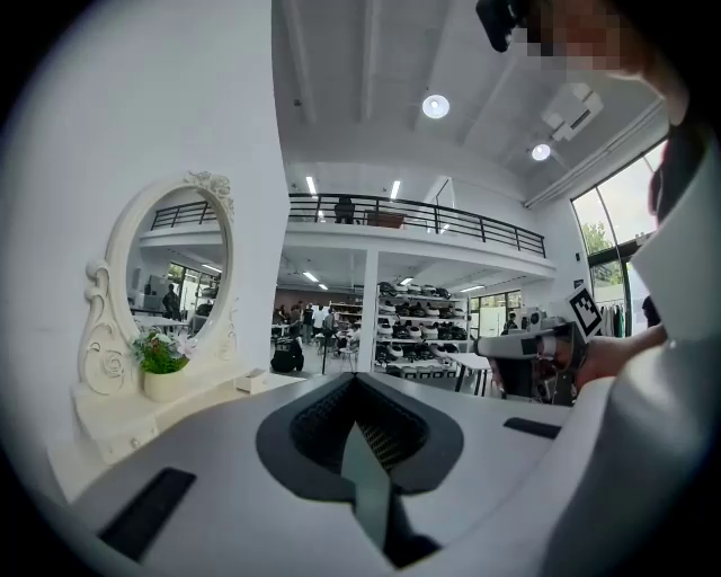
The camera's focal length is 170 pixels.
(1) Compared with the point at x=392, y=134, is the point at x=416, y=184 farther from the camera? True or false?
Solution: True
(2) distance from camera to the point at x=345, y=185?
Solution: About 15 feet
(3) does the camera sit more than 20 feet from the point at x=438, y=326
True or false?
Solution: False
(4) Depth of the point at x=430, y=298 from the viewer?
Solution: About 10 feet
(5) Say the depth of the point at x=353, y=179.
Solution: About 15 feet
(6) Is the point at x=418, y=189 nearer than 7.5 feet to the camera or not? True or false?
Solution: False
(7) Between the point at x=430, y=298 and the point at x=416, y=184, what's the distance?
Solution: About 12 feet
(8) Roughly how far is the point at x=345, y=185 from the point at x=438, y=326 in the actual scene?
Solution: About 15 feet
